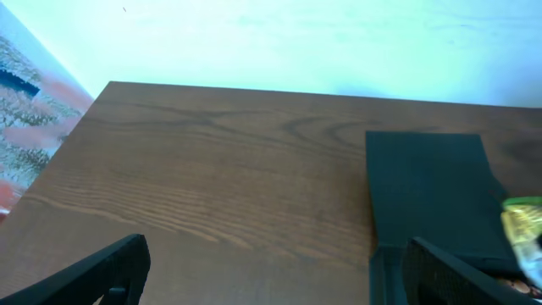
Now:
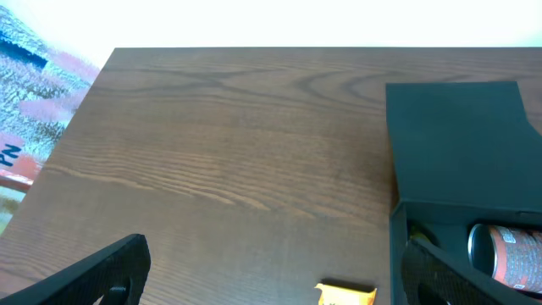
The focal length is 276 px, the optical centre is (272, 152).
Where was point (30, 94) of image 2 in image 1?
[17, 121]
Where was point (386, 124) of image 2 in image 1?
[365, 169]
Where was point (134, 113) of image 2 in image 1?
[123, 146]
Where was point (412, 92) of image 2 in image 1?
[389, 140]
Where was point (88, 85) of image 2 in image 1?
[78, 114]
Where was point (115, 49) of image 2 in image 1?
[110, 82]
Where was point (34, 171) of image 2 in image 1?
[9, 199]
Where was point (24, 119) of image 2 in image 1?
[7, 146]
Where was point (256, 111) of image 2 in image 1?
[243, 150]
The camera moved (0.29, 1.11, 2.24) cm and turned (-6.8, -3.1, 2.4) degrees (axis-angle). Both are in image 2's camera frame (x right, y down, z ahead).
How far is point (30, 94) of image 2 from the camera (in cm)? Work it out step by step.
Match in image 1: (17, 121)
Lens distortion: small
Corrected for the turn = (17, 121) rotated by (6.8, 3.1, -2.4) degrees = (38, 100)
Disparity in x = 38 - 30 = 8 px, too small to triangulate
Depth: about 75.1 cm
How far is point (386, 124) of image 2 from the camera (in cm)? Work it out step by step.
Match in image 1: (365, 169)
Lens distortion: small
Corrected for the turn = (365, 169) rotated by (6.8, 3.1, -2.4) degrees = (382, 132)
Disparity in y = 132 - 124 = 8 px, too small to triangulate
Depth: about 46.0 cm
